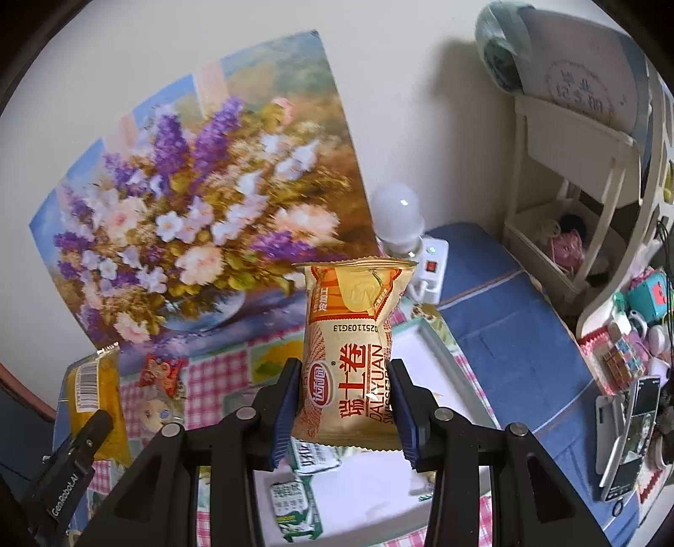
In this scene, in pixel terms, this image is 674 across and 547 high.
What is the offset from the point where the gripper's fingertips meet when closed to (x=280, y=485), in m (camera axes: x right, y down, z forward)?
(-0.067, 0.172, 0.093)

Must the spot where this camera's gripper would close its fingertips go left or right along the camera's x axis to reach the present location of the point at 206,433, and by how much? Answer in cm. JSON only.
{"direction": "left", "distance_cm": 4.5}

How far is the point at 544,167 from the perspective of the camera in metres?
0.397

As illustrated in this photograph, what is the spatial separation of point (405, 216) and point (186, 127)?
0.909ft

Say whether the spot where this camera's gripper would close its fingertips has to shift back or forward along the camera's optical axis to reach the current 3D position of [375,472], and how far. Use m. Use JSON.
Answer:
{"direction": "forward", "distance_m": 0.107}

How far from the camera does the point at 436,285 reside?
1.126 feet

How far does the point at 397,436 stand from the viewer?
0.088m

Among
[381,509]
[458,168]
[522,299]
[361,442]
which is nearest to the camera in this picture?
[361,442]

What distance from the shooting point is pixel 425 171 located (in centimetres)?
39.3

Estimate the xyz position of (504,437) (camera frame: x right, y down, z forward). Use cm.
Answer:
(5.2, 4.6, 6.2)

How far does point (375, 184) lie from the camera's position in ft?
1.303

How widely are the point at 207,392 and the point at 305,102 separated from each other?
1.396ft

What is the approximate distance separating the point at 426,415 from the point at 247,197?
0.979 ft

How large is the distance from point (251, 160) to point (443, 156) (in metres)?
0.316

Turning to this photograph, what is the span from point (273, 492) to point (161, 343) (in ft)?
1.032

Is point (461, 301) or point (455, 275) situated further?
point (455, 275)

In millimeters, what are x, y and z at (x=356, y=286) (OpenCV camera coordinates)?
(7, -4, 115)

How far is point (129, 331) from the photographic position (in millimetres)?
345

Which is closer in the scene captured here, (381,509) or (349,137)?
(381,509)

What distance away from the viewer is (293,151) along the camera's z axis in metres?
0.265

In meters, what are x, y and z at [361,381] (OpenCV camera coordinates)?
(0.008, 0.033, 0.095)

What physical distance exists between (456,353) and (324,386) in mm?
266

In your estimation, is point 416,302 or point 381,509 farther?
point 416,302

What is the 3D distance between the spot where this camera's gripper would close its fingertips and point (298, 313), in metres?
0.262

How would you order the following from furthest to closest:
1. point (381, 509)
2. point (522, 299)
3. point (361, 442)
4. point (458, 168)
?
1. point (458, 168)
2. point (522, 299)
3. point (381, 509)
4. point (361, 442)

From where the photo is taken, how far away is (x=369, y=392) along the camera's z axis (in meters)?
0.093

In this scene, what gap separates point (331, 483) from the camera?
0.235 m
